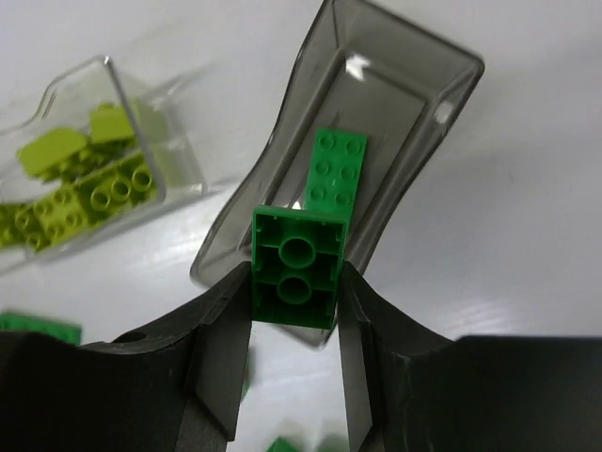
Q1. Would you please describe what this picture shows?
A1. A dark gripper holds a green toy brick above a clear grey tray with another green brick in it, while a clear bin of lime-green bricks and a few more green pieces sit nearby on a white surface.

Q2. What depth would a depth sensor at the camera report for the dark green brick at x=297, y=279? No need to be exact. Reply in plain English.
A2. The picture puts the dark green brick at x=297, y=279 at a depth of 140 millimeters.

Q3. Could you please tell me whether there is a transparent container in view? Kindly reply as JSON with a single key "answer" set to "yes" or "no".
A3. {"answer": "yes"}

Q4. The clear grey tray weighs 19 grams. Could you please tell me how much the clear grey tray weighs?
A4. 19 grams.

Q5. From the camera, how far is the surface at x=54, y=21? No need to be exact. Reply in plain English.
A5. The estimated depth of the surface at x=54, y=21 from the camera is 251 millimeters.

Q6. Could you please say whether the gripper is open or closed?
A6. Closed around an object.

Q7. depth check: the surface at x=378, y=308 vs the surface at x=361, y=158, which is farther
Reply in plain English.
A7. Out of the surface at x=378, y=308 and the surface at x=361, y=158, the one further from the camera is the surface at x=361, y=158.

